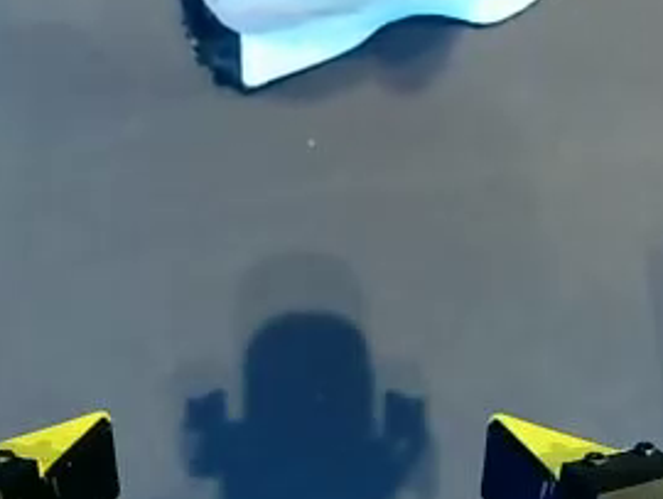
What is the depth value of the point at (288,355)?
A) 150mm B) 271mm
B)
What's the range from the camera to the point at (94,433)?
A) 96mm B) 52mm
A)
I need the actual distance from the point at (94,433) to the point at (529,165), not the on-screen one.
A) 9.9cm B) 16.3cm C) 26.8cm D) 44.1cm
C)
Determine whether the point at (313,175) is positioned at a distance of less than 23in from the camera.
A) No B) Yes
B)
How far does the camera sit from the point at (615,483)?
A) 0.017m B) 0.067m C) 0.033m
B)
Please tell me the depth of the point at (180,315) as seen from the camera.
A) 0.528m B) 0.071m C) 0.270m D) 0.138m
C)
